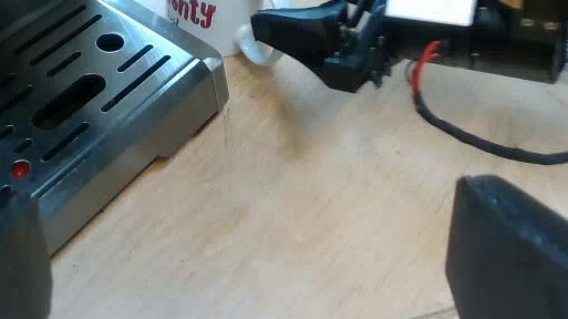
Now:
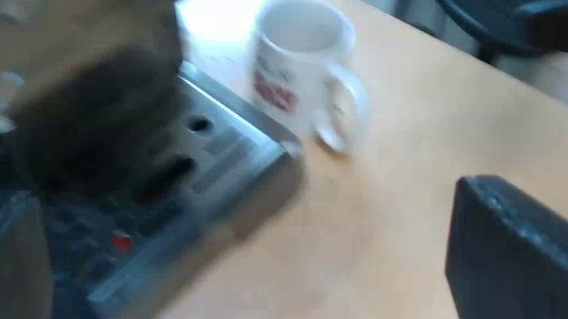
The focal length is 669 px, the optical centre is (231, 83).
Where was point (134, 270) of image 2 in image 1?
[37, 199]
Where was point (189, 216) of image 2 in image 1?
[99, 138]
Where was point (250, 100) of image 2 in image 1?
[166, 18]
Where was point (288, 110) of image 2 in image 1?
[207, 25]
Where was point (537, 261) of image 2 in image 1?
on the gripper
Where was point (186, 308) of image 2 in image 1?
[101, 237]
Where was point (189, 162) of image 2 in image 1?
[98, 80]
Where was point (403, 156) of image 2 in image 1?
hidden
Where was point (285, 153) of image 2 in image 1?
[203, 67]
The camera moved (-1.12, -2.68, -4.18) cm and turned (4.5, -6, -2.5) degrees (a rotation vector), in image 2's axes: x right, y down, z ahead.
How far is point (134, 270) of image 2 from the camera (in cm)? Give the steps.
Same point in image 1: (37, 199)
Lens distortion: small
Without the rotation = (37, 199) rotated by (-4.5, 6, 2.5) degrees = (103, 243)
Disparity in x = 103 - 134 = -31 px
Pixels from centre = 103 - 231 = -128 px
Depth = (focal length * move right - pixels from centre * move ahead) / disparity = (669 * (-1.12) - (-128) * (-4.18)) / (-31) = (-749.28 - 535.04) / (-31) = -1284.32 / (-31) = 41.4 cm
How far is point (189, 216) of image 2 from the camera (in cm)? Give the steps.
Same point in image 1: (99, 138)
Lens distortion: small
Without the rotation = (99, 138) rotated by (-4.5, 6, 2.5) degrees = (166, 186)
Disparity in y = 186 - 216 = -30 px
Pixels from centre = 186 - 83 = 103 px
Depth = (focal length * move down - pixels from centre * move ahead) / disparity = (669 * (-2.68) - 103 * (-4.18)) / (-30) = (-1792.92 - (-430.54)) / (-30) = -1362.38 / (-30) = 45.4 cm
